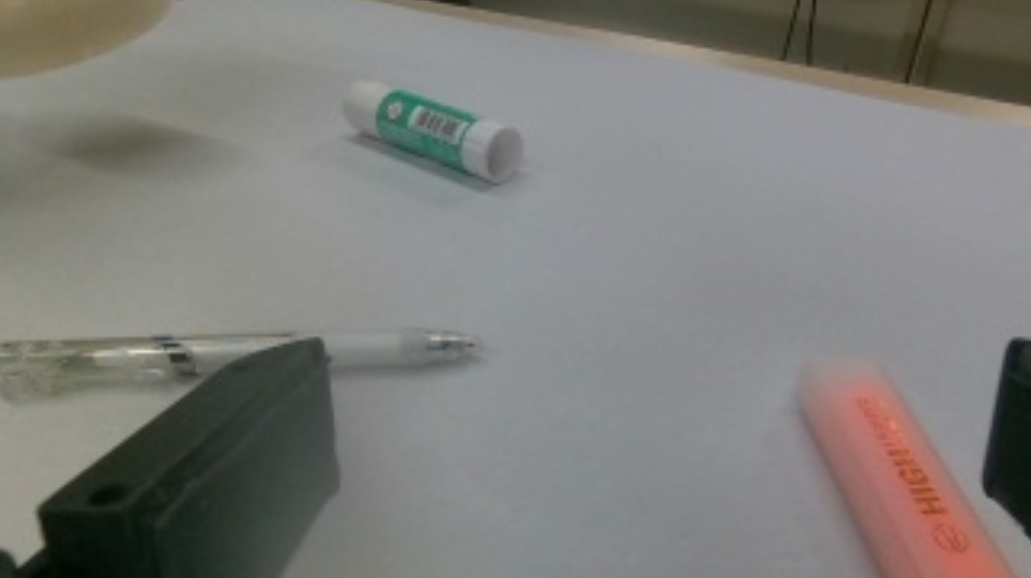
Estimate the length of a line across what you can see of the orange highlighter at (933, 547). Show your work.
True size: about 2.2 cm
Opposite edges: (888, 577), (974, 520)
Apparent size = sqrt((974 - 888)^2 + (577 - 520)^2) = 103 px
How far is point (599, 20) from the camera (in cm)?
161.3
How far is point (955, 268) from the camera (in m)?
0.259
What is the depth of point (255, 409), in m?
0.073
